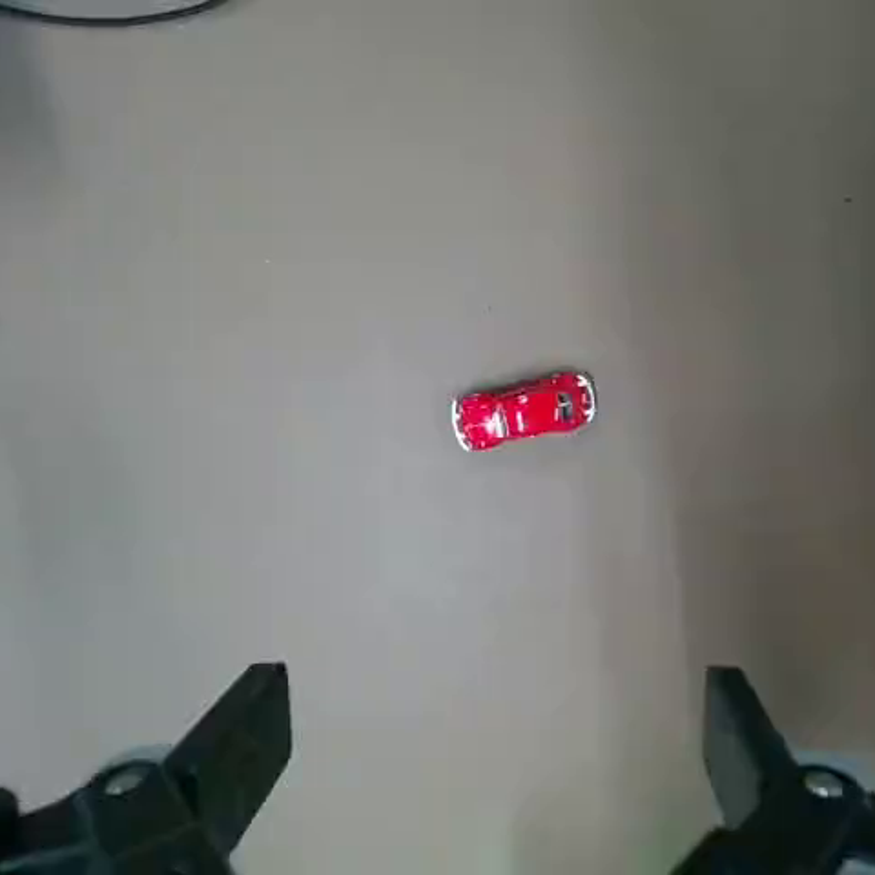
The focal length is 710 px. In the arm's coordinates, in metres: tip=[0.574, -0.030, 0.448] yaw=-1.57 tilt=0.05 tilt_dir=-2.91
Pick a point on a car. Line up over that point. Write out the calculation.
Car: pixel (558, 401)
Spot straight below the gripper: (531, 418)
Offset right in the image ≈ 0.022 m
Offset up in the image ≈ 0.013 m
Image right, in the arm's axes = (cos(yaw), sin(yaw)) = (cos(-1.57), sin(-1.57)) = (0.001, -1.000)
Image up, in the arm's axes = (-sin(yaw), cos(yaw)) = (1.000, 0.001)
Move = offset right · image right + offset up · image up = 0.022 · (0.001, -1.000) + 0.013 · (1.000, 0.001) = (0.013, -0.022) m
New position = tip + move = (0.574, -0.030) + (0.013, -0.022) = (0.587, -0.052) m
Distance to move = √(0.013² + (-0.022)²) = 0.026 m
Already lined up (within 0.02 m)? 0.026 ≥ 0.02, so no
